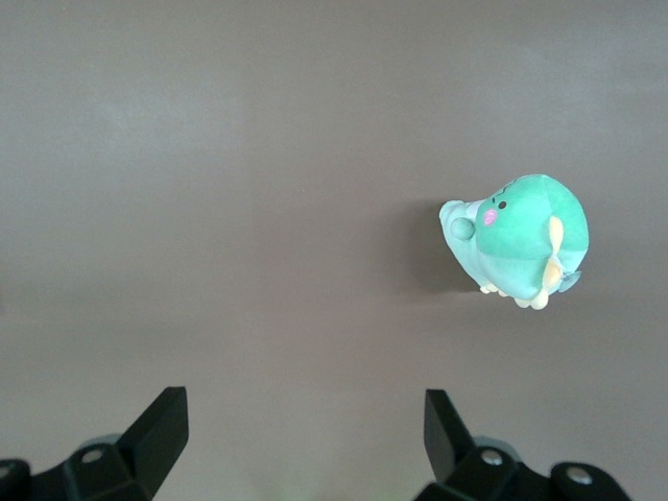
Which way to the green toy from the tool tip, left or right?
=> right
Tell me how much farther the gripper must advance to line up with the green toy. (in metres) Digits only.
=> 0.221
